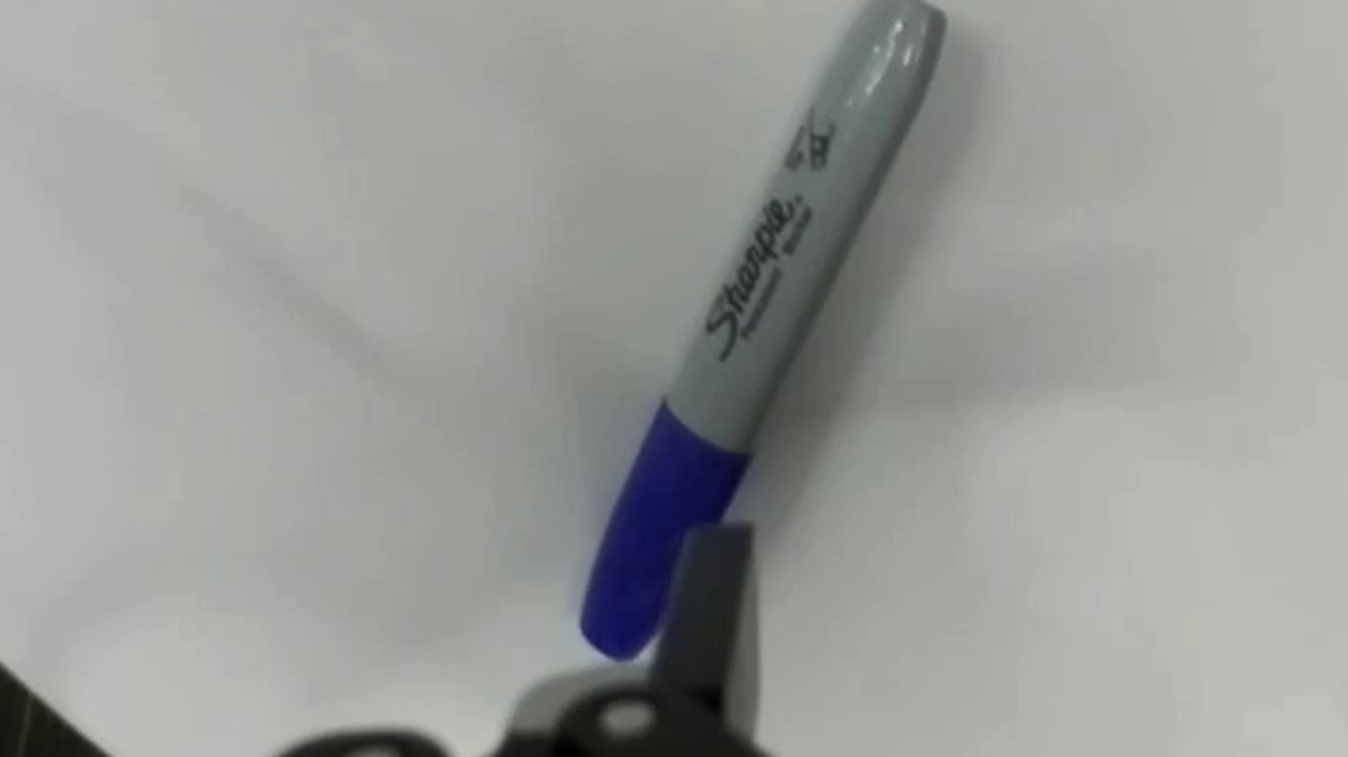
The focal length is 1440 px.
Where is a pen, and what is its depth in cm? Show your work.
Position in the image: (799, 236)
Opposite edges: (710, 302), (801, 345)
Span in the image = sqrt((801 - 710)**2 + (345 - 302)**2) = 101 px
Real span ~ 1.9 cm
Distance from the camera = focal length * real span / span in the image = 1440 * 1.9 / 101 = 27.1 cm
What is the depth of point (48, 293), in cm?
26.7
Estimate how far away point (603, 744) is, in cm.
11.1
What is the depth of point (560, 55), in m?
0.26
